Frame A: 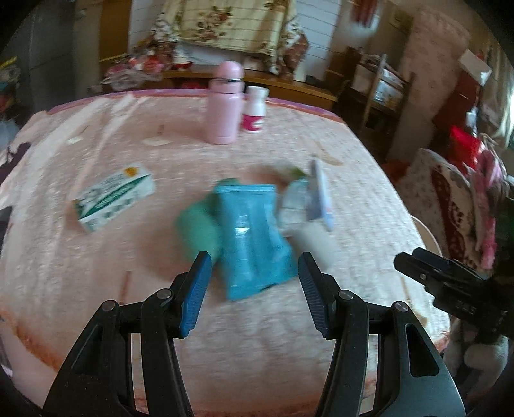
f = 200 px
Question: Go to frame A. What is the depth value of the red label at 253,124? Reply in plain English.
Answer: The picture puts the red label at 253,124 at a depth of 0.419 m.

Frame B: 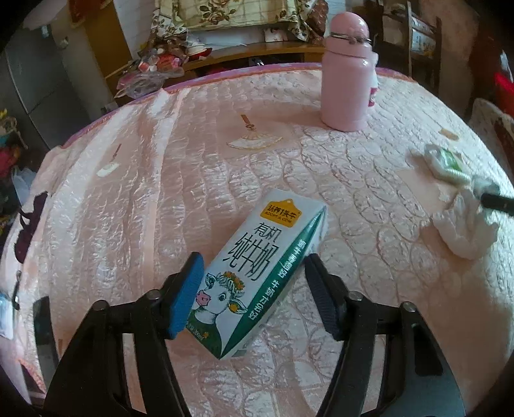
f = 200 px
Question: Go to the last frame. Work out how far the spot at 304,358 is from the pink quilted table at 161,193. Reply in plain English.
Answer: The vector from the spot at 304,358 to the pink quilted table at 161,193 has a length of 0.221 m.

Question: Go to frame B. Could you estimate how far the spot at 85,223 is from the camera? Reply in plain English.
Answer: The camera sees the spot at 85,223 at a depth of 0.213 m.

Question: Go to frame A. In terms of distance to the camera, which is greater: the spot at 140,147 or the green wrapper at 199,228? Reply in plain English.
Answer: Seen from the camera, of the spot at 140,147 and the green wrapper at 199,228 the further one is the spot at 140,147.

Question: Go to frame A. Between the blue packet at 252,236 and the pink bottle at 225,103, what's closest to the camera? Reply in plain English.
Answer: Measured from the camera, the closer of the blue packet at 252,236 and the pink bottle at 225,103 is the blue packet.

